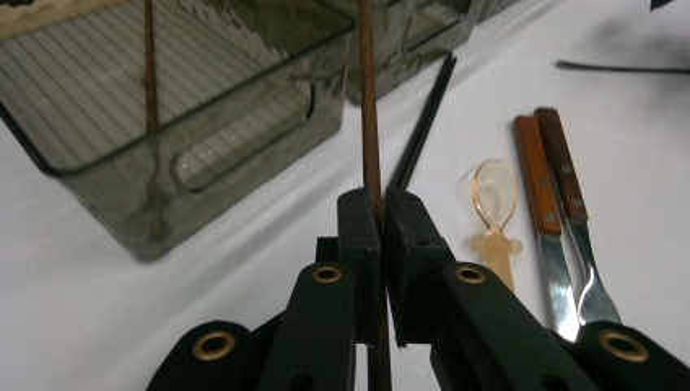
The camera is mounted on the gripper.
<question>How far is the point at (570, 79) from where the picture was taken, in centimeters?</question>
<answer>I'd say 30.6 cm.</answer>
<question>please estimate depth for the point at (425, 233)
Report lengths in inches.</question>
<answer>3.2 in.</answer>
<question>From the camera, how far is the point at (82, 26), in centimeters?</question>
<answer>Depth: 28.6 cm.</answer>
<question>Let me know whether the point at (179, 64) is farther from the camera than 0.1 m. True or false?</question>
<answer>true</answer>
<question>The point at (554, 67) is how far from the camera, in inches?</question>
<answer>Depth: 12.4 in.</answer>
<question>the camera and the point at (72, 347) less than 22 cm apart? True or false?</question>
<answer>true</answer>
